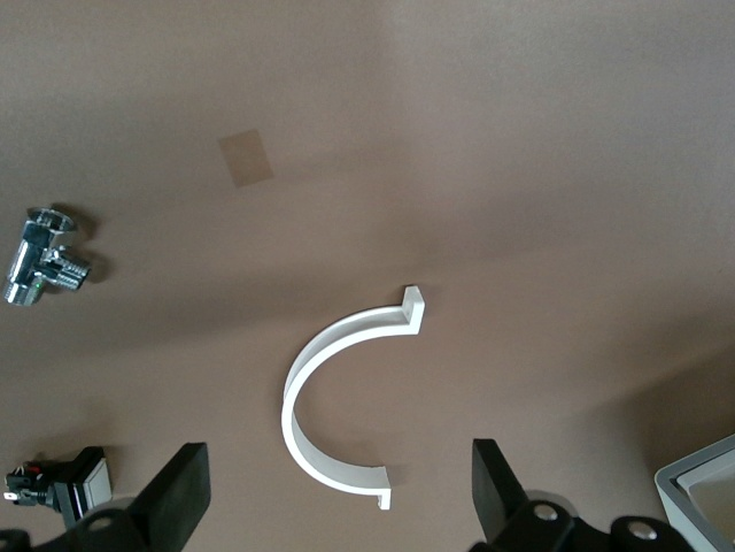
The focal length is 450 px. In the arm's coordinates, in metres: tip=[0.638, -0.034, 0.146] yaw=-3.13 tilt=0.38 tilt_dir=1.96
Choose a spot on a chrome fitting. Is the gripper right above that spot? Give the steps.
Chrome fitting: at (40, 254)
Going straight down, the gripper lands at: (321, 278)
Error right in the image ~ -0.158 m
Error up in the image ~ 0.037 m
Image right, in the arm's axes = (cos(yaw), sin(yaw)) = (cos(-3.13), sin(-3.13)) = (-1.000, -0.012)
Image up, in the arm's axes = (-sin(yaw), cos(yaw)) = (0.012, -1.000)
Move = error right * image right + error up * image up = -0.158 * (-1.000, -0.012) + 0.037 * (0.012, -1.000) = (0.158, -0.035) m
New position = tip + move = (0.638, -0.034) + (0.158, -0.035) = (0.796, -0.069) m
Length of the move = sqrt(0.158**2 + (-0.035)**2) = 0.162 m
Lined up (within 0.02 m)? 0.162 >= 0.02, so no
